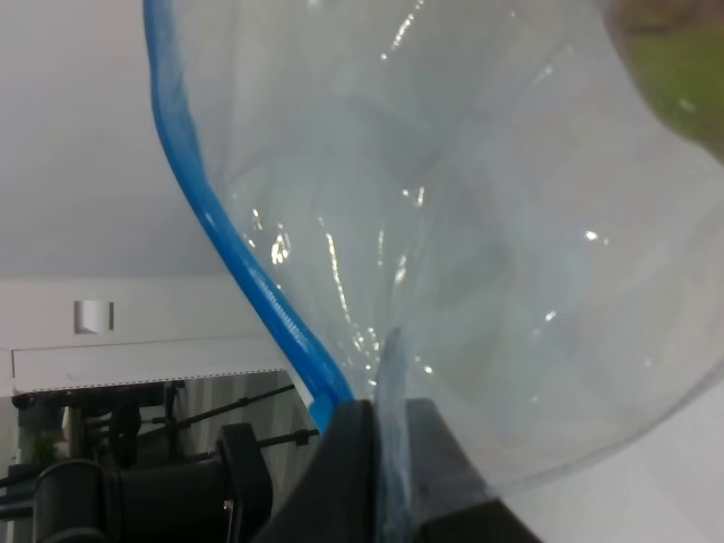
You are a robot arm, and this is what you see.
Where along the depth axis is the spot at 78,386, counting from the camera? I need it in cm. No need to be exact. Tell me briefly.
131 cm.
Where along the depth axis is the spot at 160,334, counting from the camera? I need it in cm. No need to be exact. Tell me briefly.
131 cm.
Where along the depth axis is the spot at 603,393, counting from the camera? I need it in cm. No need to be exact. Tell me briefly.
26 cm.
